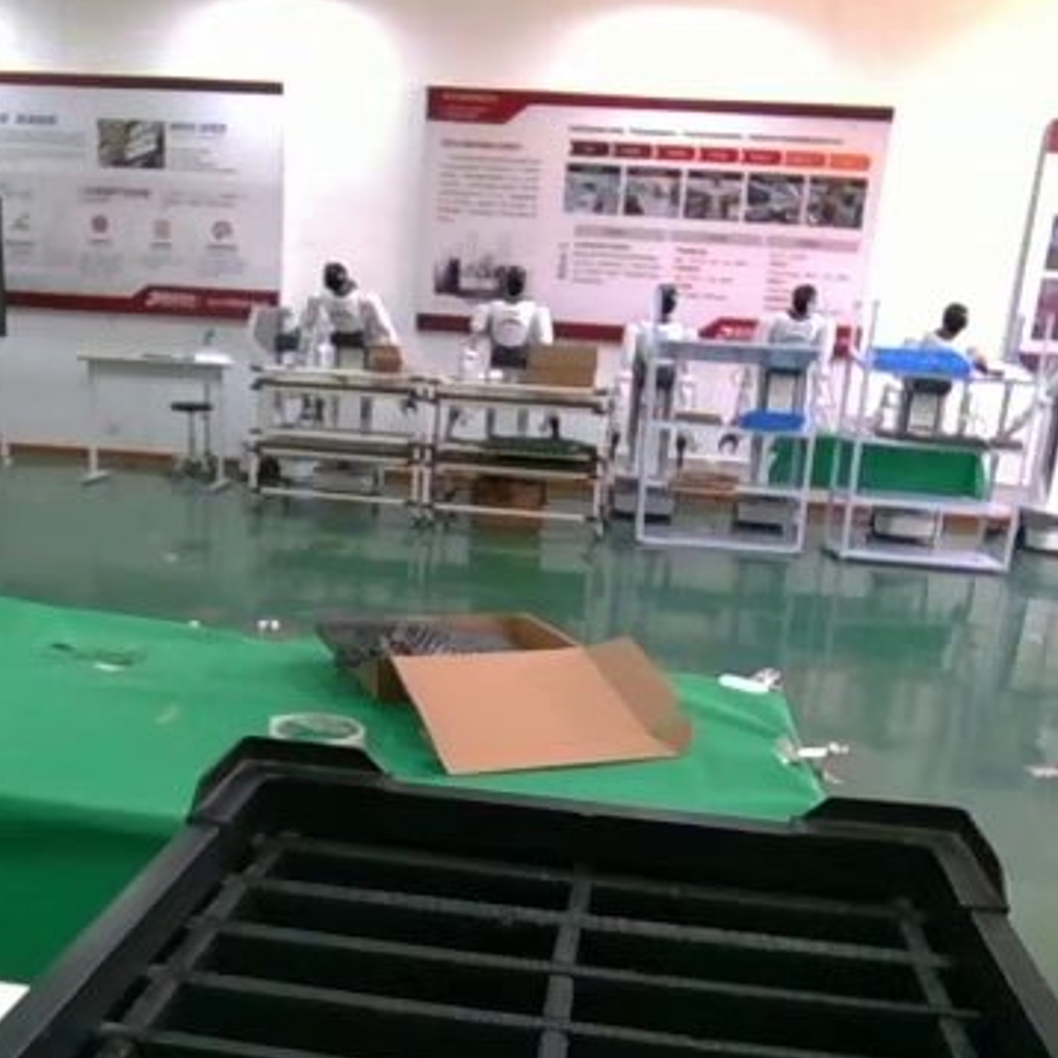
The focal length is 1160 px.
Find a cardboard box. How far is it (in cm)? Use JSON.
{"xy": [551, 707], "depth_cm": 116.9}
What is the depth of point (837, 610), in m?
5.295
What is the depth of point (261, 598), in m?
4.741
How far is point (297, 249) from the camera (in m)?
6.823
